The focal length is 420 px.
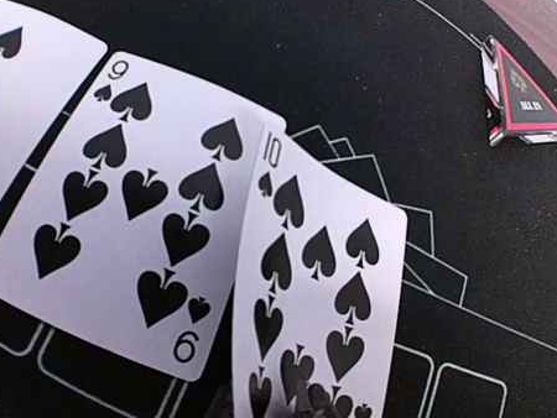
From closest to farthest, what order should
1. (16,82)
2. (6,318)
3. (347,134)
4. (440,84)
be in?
1. (6,318)
2. (16,82)
3. (347,134)
4. (440,84)

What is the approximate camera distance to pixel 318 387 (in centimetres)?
9.6

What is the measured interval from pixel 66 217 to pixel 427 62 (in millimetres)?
158

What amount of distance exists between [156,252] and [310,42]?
0.326ft

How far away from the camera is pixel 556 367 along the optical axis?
5.32 inches

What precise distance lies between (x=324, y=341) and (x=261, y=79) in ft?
0.285

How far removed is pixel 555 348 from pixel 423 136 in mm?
102

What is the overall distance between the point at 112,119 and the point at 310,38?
0.083m

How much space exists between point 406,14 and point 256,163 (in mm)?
126

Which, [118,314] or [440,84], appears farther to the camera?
[440,84]

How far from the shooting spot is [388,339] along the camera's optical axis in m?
0.118

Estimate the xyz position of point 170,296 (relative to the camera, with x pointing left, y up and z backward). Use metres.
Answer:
(0.027, -0.022, -0.103)

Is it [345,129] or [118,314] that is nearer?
[118,314]

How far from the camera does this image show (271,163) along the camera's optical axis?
11.9 centimetres

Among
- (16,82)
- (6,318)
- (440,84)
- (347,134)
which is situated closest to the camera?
(6,318)

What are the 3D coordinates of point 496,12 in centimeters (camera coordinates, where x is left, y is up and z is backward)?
(-13.9, 12.0, -21.9)

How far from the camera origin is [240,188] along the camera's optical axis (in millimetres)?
120

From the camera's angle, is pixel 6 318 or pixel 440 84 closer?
pixel 6 318

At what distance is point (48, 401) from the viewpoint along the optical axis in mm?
84

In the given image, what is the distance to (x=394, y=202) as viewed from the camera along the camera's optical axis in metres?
0.137

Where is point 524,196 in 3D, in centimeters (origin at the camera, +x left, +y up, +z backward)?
(-10.7, 0.4, -16.2)

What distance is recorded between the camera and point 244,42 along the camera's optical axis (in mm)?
142

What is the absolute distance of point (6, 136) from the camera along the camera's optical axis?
102mm
